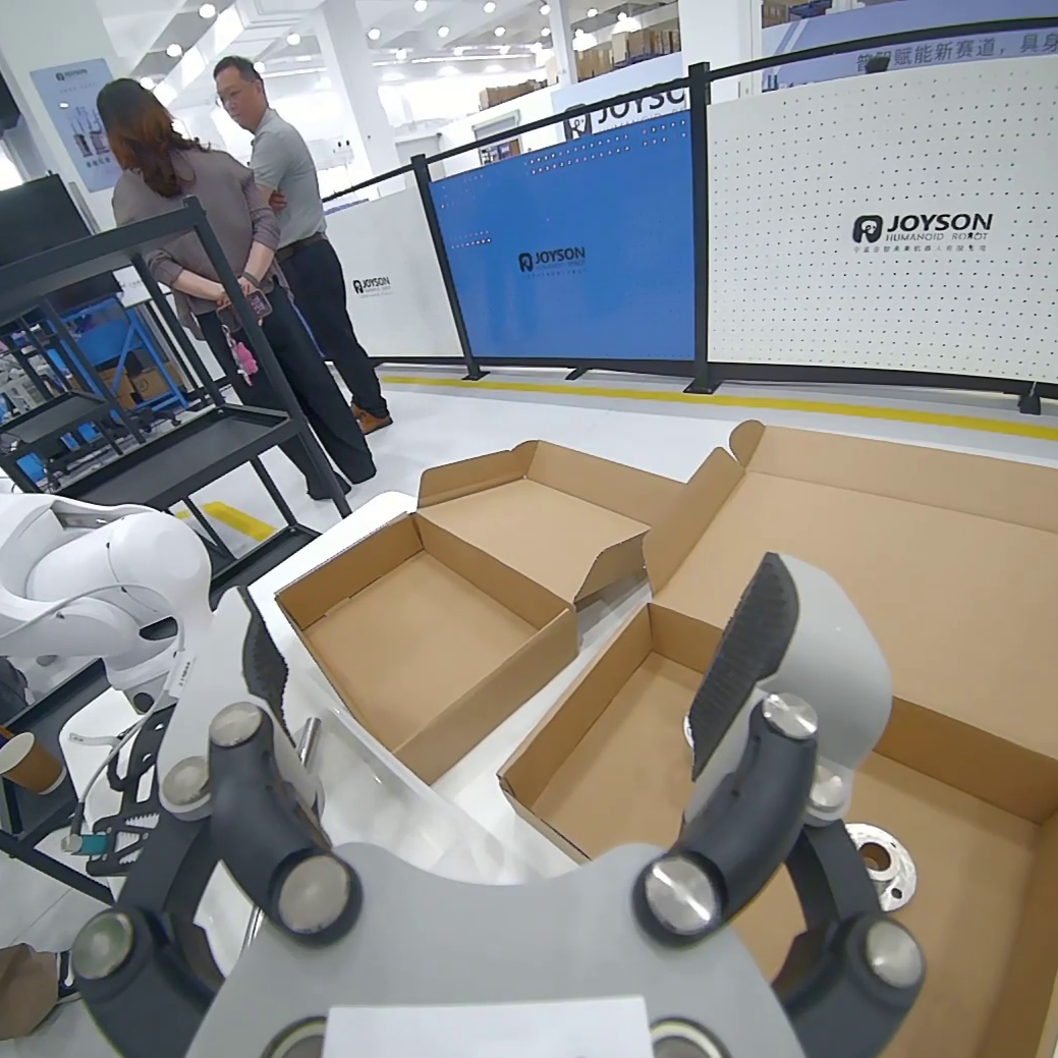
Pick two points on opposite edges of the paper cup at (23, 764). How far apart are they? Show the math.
Actual span ≈ 9.3 cm
Edges: (4, 745), (50, 791)
Span in pixels = √((50 − 4)² + (791 − 745)²) = 65 px
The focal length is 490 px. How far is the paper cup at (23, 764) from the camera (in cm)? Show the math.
Depth = focal length × actual span / span in pixels = 490 × 9.3 / 65 = 70.1 cm
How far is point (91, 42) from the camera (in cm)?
227.6
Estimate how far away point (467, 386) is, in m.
2.836
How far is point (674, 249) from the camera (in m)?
1.888
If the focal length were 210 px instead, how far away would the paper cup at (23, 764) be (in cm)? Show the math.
Depth = focal length × actual span / span in pixels = 210 × 9.3 / 65 = 30.0 cm
